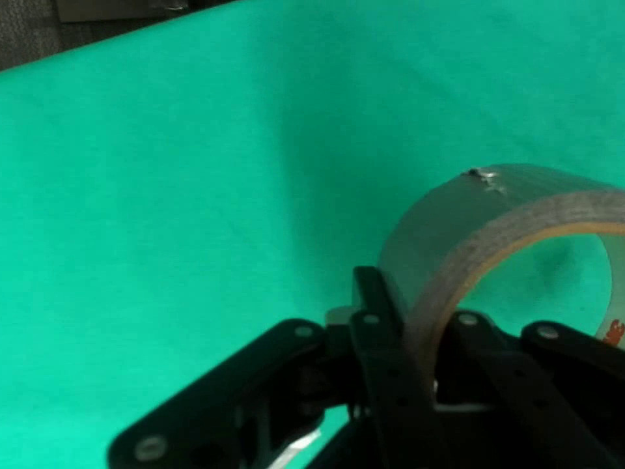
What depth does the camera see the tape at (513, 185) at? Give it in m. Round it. 0.13 metres
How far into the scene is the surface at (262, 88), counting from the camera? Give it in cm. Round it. 21 centimetres
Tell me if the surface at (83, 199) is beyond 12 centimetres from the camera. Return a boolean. true
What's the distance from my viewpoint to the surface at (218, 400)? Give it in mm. 94 millimetres
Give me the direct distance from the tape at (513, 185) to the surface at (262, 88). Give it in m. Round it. 0.12 metres
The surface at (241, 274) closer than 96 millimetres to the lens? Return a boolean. false
